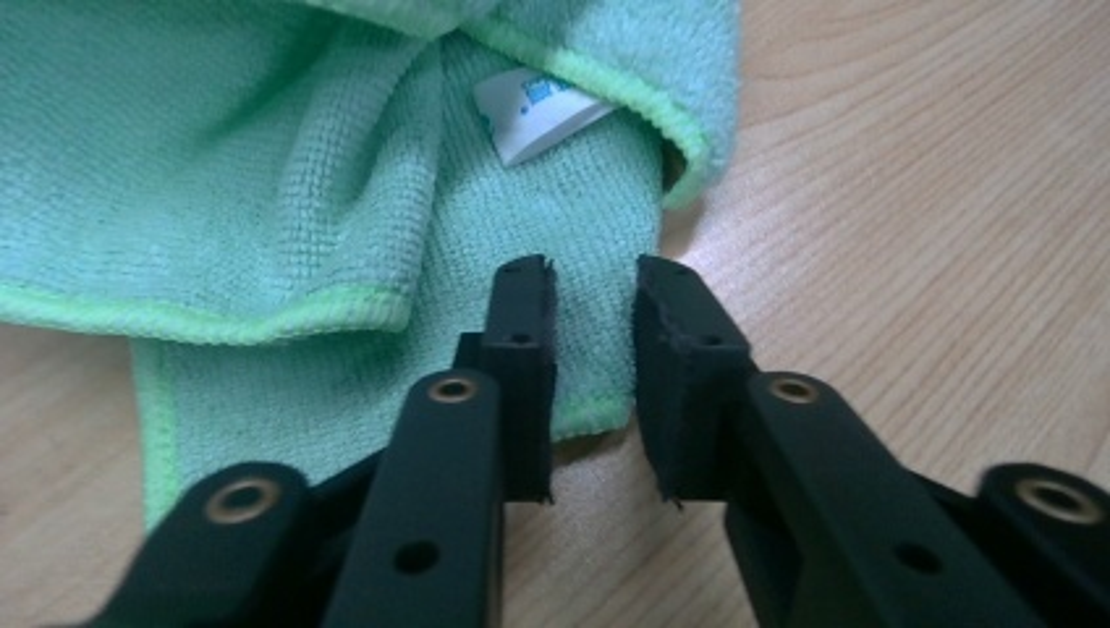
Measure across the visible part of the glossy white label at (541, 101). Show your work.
Actual size ≈ 1.7 cm
Edges: (525, 68), (562, 143)
Size in pixels = √((562 − 525)² + (143 − 68)²) = 84 px
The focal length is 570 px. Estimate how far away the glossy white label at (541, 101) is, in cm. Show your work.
Distance = focal length × actual size ÷ size in pixels = 570 × 1.7 ÷ 84 = 11.5 cm
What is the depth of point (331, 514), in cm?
6.4
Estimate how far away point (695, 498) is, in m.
0.080
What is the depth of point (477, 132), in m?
0.117
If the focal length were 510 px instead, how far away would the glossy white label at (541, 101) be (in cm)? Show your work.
Distance = focal length × actual size ÷ size in pixels = 510 × 1.7 ÷ 84 = 10.3 cm
